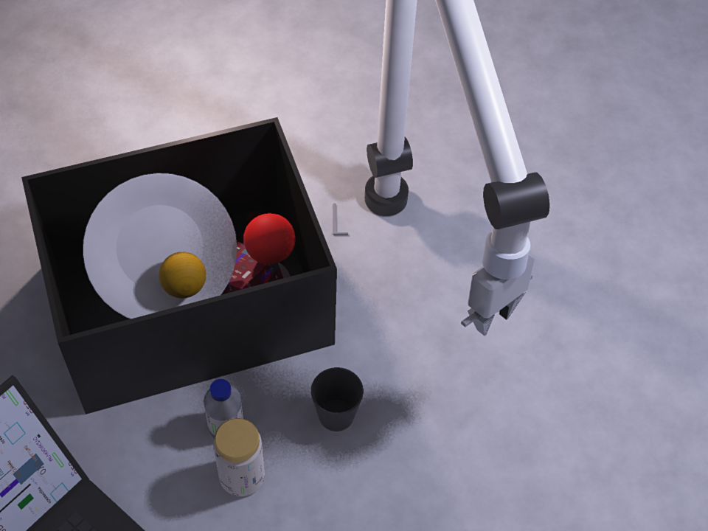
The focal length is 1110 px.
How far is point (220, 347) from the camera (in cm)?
166.7
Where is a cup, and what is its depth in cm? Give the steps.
Location: (336, 397)
Edges: (323, 424), (346, 369)
Span in pixels = √((346 - 323)² + (424 - 369)²) = 60 px
True span ≈ 9.0 cm
Depth = focal length × true span / span in pixels = 1110 × 9.0 / 60 = 166.5 cm
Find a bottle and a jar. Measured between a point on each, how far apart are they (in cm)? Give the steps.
Bottle: at (221, 404), depth ≈ 159.7 cm
Jar: at (239, 456), depth ≈ 152.1 cm
Offset in the image plane ≈ 7.0 cm
Depth offset = 159.7 - 152.1 = 7.6 cm
Distance = √(offset in the image plane² + depth offset²) = √(7.0² + 7.6²) = 10.3 cm
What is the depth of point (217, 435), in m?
1.538
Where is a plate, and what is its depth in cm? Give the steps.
Location: (153, 235)
Edges: (84, 261), (232, 221)
Span in pixels = √((232 - 84)² + (261 - 221)²) = 153 px
True span ≈ 22.4 cm
Depth = focal length × true span / span in pixels = 1110 × 22.4 / 153 = 162.5 cm
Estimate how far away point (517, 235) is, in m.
1.353
